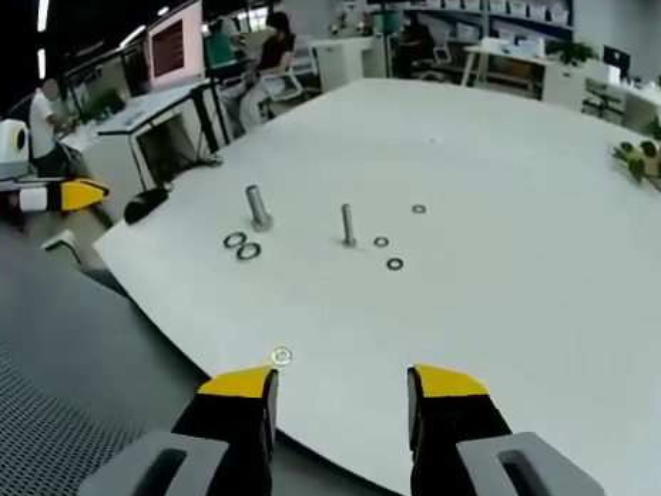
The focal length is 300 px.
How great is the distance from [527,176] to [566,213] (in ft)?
0.384

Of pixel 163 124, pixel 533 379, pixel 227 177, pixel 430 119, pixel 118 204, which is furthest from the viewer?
pixel 163 124

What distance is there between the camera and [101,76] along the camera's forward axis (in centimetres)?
299.8

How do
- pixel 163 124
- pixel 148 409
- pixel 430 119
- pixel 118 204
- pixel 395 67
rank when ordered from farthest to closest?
pixel 395 67 > pixel 163 124 > pixel 118 204 > pixel 430 119 > pixel 148 409

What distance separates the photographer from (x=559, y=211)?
378mm

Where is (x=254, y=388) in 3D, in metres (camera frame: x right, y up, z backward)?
(-0.025, -0.046, -0.089)

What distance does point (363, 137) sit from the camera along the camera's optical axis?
2.125ft

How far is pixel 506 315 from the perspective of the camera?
0.275 metres

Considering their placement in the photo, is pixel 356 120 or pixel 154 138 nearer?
pixel 356 120

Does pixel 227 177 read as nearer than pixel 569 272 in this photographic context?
No

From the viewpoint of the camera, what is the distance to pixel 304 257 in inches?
15.14

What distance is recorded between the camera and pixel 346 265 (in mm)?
365

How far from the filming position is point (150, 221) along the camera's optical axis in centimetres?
51.7

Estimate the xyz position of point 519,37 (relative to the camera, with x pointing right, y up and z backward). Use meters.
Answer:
(3.124, 3.411, -3.314)

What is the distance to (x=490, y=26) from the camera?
3500 millimetres

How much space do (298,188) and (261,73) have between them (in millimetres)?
2257

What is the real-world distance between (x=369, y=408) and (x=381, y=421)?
0.016 m

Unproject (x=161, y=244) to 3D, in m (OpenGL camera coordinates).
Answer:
(-0.283, 0.004, -0.451)

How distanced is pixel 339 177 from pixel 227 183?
0.754 ft

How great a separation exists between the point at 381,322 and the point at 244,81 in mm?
2451

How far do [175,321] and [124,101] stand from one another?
3.432 m

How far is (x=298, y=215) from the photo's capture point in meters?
0.452
